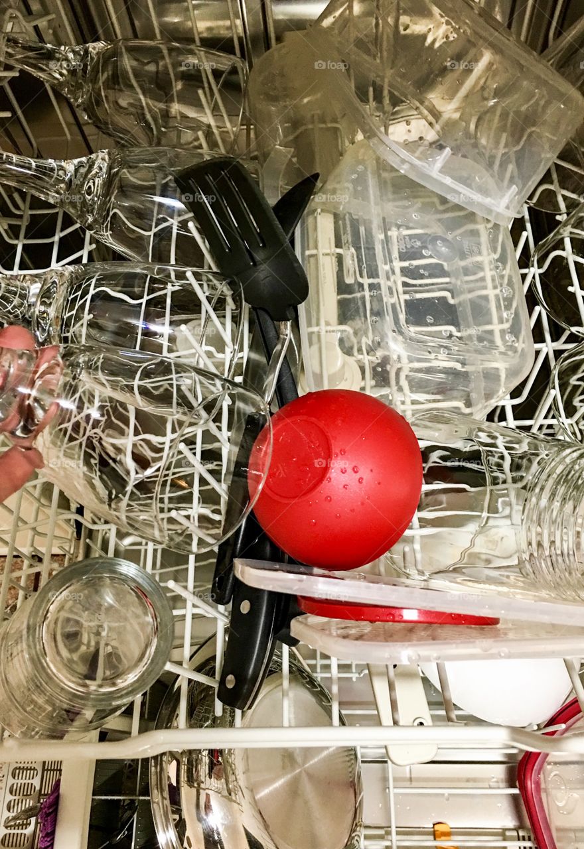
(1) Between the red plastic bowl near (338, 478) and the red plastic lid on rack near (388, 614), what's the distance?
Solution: 3 in
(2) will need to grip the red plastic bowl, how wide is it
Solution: 4 in
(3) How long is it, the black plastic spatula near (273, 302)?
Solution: 13 in
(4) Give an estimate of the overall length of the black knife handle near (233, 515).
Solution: 4 in
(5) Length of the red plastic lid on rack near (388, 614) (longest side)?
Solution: 4 in
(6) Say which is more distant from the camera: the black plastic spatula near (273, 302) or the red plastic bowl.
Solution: The black plastic spatula
